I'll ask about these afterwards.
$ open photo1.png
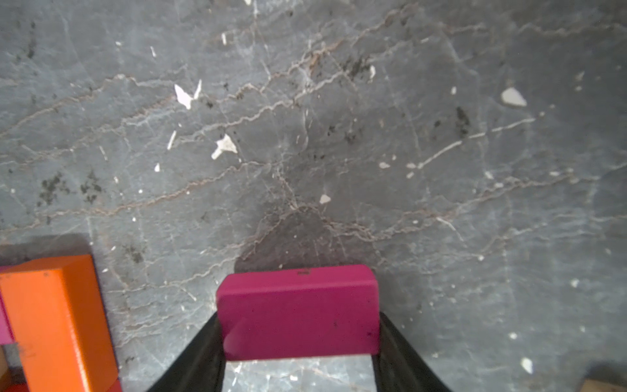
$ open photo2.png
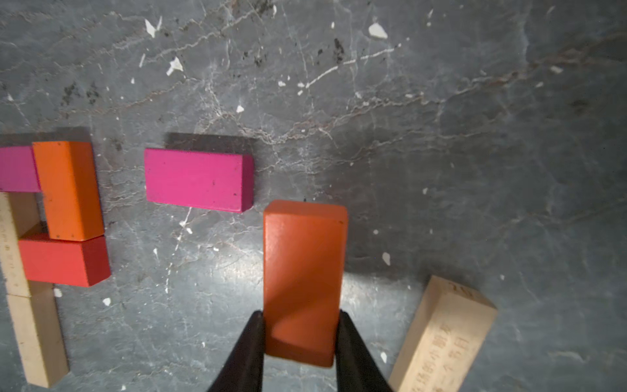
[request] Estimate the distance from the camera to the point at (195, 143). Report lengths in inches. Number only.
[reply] 5.3
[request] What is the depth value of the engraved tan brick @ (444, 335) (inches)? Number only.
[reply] 4.2
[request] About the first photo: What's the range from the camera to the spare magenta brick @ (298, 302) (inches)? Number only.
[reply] 3.2
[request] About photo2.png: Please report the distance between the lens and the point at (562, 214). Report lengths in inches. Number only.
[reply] 4.1
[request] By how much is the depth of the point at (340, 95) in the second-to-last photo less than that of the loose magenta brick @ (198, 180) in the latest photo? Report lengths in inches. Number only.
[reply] 1.4
